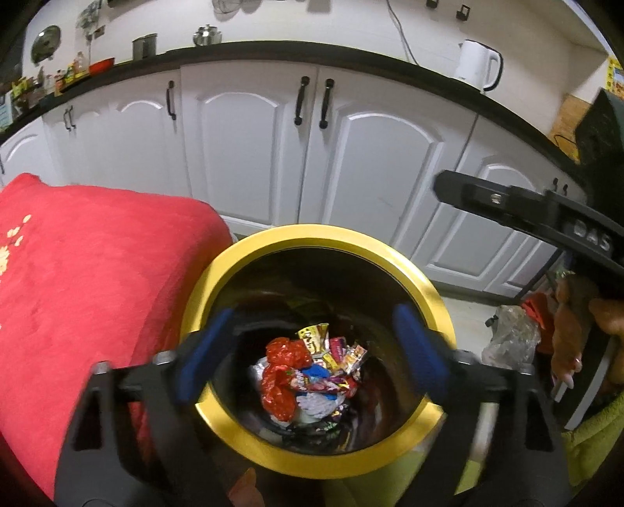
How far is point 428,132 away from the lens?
480mm

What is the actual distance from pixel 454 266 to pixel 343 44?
101.6 centimetres

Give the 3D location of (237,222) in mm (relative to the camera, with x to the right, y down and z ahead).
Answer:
(-261, -93, 811)

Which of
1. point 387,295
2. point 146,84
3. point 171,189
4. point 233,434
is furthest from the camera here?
point 171,189

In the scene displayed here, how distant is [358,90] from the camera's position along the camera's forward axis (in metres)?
0.453

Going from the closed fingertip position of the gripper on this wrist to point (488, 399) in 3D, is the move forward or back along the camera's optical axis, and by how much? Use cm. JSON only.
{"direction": "back", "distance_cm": 7.7}

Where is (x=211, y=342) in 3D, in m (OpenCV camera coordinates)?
(-0.042, 0.040, 0.090)

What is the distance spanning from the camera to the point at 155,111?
0.547m

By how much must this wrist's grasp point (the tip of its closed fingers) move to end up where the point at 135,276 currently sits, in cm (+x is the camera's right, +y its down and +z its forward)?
(-13.4, -1.4, 1.6)

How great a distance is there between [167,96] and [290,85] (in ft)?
1.221

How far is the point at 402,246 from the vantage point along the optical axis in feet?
2.435

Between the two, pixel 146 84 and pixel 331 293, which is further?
pixel 146 84

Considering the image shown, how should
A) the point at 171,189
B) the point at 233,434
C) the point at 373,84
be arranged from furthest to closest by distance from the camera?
the point at 171,189 > the point at 373,84 > the point at 233,434

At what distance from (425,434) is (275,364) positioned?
0.730 ft

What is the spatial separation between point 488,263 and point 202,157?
104.4 cm

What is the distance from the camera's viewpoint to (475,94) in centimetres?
36.0

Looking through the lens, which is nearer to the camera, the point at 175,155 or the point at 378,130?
the point at 378,130

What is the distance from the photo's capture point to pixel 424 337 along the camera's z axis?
0.302 feet

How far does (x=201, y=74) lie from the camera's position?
463mm

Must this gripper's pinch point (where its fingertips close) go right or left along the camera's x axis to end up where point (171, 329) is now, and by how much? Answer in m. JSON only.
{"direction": "left", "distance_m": 0.109}

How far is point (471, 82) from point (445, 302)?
0.901 meters

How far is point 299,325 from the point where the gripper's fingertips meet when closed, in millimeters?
274

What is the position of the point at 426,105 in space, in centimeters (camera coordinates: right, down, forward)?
(26.4, -33.0, 43.6)

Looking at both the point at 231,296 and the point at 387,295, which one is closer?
the point at 231,296

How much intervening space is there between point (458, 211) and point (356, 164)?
335 millimetres

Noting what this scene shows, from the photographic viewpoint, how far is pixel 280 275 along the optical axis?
309mm

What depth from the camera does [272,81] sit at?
0.470 meters
